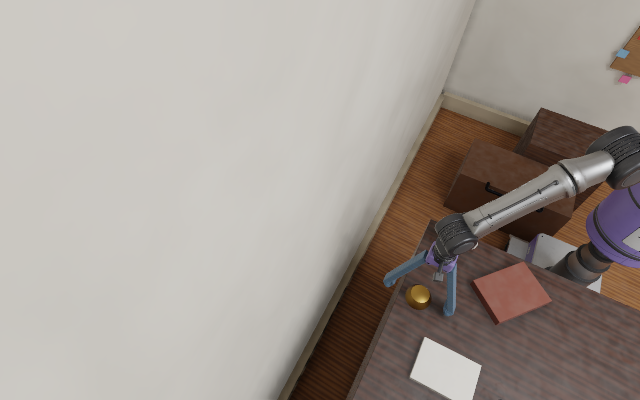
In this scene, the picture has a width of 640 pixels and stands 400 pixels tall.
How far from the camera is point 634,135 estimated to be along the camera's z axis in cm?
95.9

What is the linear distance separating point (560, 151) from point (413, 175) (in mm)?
859

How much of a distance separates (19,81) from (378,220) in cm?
225.4

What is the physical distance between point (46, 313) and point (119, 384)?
7.81 inches

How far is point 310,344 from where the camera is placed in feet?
6.518

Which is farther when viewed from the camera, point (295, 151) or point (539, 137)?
point (539, 137)

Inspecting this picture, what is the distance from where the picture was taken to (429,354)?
1.304 m

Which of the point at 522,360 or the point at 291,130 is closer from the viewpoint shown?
the point at 291,130

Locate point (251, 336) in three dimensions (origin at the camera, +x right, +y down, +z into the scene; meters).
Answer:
(-0.157, 0.314, 0.944)

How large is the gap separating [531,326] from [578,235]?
4.826 feet

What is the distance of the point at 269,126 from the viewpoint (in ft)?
1.821

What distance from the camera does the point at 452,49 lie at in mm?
2493

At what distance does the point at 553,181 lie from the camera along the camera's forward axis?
0.969 m

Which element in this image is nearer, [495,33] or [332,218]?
[332,218]

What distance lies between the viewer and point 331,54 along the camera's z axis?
65.5 cm

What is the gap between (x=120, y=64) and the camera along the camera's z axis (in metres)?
0.287

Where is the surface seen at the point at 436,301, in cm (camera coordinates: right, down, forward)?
(40.5, 35.3, 142.6)

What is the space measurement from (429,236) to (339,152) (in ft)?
2.465

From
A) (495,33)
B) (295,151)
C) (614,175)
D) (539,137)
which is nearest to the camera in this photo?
(295,151)

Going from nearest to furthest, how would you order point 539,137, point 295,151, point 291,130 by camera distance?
point 291,130
point 295,151
point 539,137

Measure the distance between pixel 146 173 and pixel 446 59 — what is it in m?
2.377

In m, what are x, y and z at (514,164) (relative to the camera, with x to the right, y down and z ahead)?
(1.138, -0.208, 2.402)

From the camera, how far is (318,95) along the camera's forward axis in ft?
2.229
